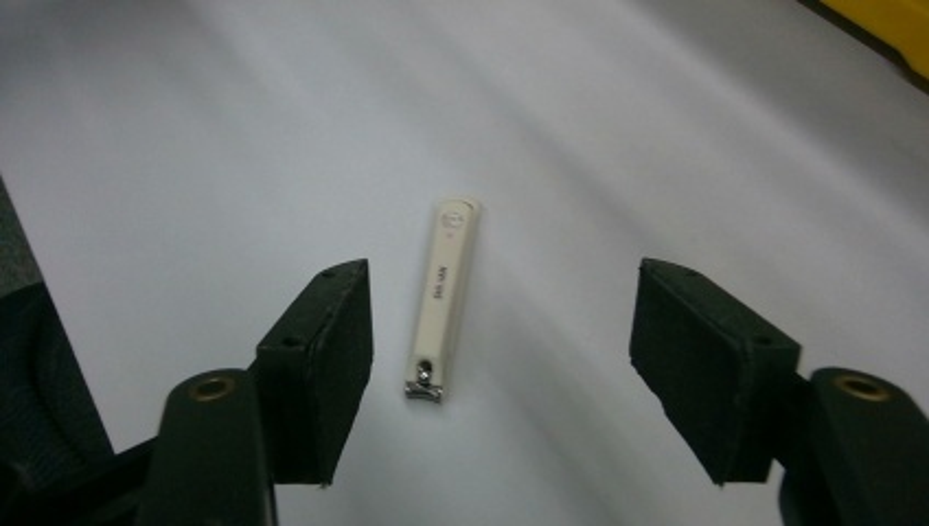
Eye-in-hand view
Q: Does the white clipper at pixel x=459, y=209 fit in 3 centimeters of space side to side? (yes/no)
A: yes
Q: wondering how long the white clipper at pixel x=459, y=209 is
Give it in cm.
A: about 7.0 centimeters
